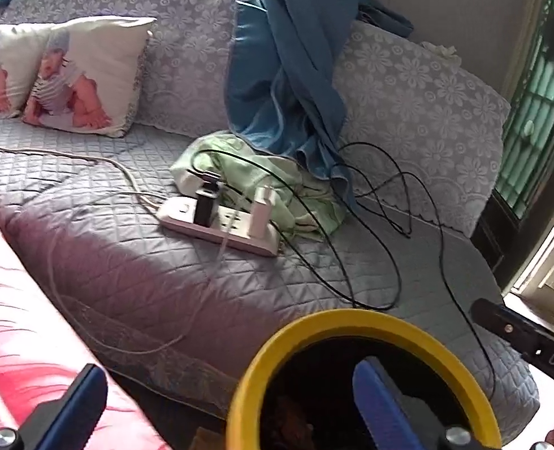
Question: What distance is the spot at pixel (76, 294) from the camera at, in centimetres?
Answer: Estimated at 48.4 centimetres.

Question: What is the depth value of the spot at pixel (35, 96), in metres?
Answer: Looks like 0.819 metres.

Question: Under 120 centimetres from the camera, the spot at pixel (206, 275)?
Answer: Yes

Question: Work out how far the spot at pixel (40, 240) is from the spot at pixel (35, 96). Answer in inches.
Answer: Around 25.3 inches, point to point.

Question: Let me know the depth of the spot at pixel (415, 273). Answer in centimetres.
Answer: That's 65.2 centimetres.

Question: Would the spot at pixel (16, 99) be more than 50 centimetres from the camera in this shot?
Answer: Yes

